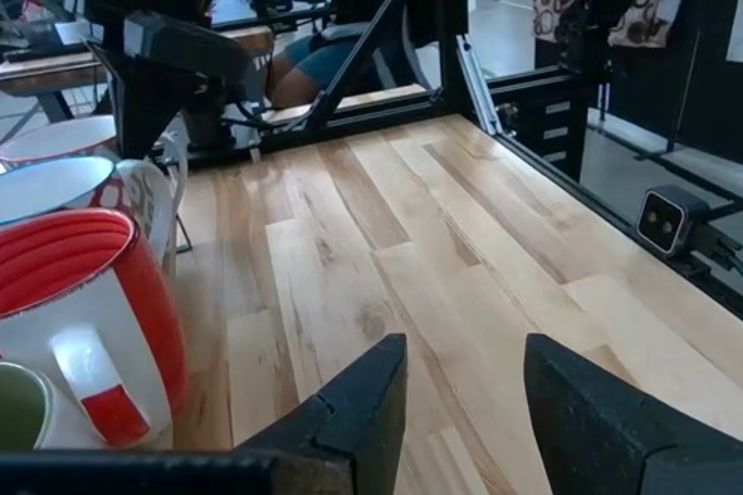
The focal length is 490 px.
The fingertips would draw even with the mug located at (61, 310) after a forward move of 71 millimetres.
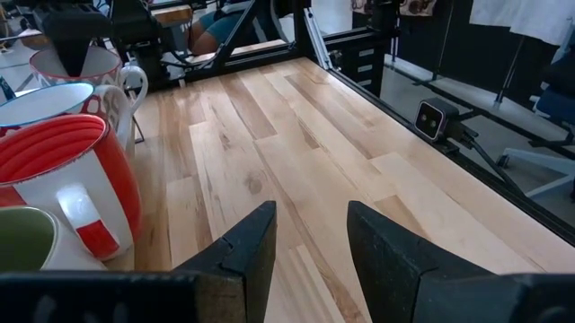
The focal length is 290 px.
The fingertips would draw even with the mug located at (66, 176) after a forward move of 72 millimetres.
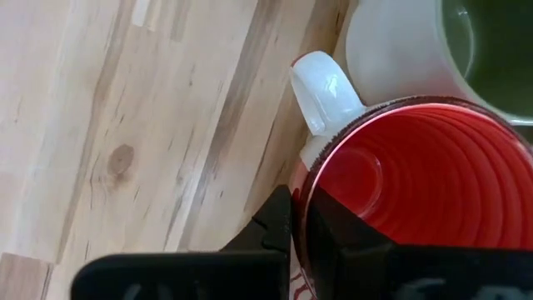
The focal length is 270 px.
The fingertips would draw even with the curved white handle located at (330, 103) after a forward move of 5 millimetres.
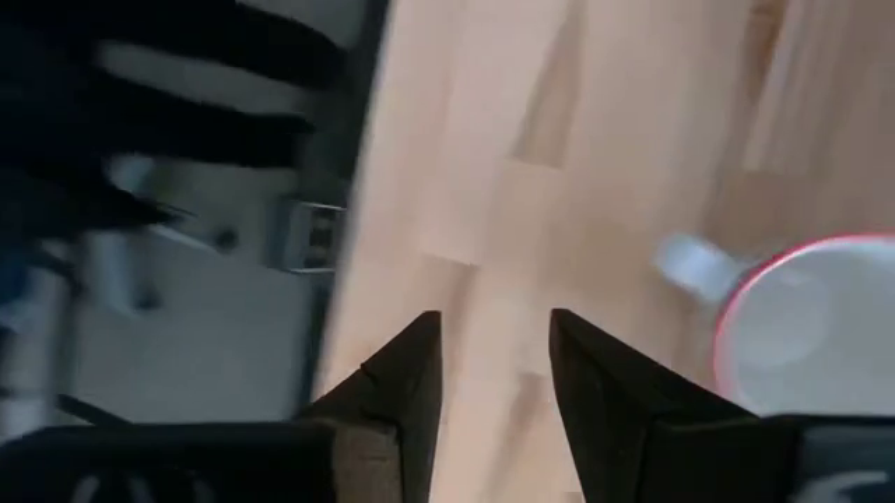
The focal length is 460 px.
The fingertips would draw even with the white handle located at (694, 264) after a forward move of 61 millimetres.
